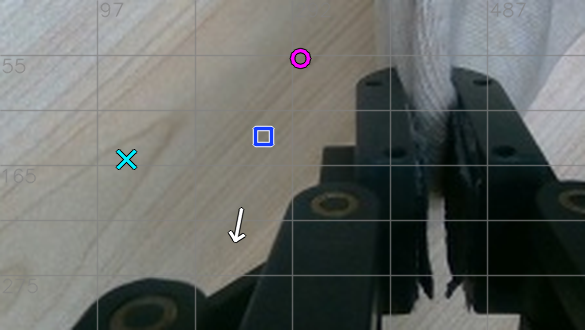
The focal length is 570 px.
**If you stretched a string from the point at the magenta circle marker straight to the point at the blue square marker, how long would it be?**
21 mm

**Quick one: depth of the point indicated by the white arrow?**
147 mm

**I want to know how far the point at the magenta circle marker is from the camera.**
141 mm

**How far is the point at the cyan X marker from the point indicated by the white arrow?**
33 mm

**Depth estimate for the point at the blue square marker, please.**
143 mm

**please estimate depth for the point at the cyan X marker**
142 mm

